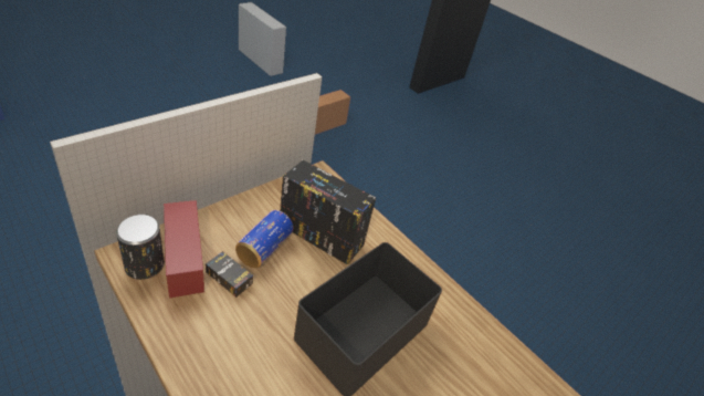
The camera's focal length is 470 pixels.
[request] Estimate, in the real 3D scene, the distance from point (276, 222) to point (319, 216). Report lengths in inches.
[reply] 3.7
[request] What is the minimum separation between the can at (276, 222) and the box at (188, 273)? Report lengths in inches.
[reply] 2.6
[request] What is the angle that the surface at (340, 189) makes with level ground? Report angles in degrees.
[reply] 0
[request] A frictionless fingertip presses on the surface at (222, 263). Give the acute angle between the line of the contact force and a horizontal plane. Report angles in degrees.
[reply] 90
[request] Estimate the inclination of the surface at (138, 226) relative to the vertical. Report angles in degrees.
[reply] 90
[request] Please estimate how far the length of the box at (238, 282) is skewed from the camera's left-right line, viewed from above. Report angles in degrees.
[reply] 36
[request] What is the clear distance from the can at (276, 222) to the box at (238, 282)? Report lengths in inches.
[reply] 0.7
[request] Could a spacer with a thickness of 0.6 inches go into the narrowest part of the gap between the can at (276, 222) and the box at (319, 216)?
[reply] no
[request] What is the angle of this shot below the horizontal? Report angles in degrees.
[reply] 42
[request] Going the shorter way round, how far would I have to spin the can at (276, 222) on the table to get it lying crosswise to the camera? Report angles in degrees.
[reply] 61
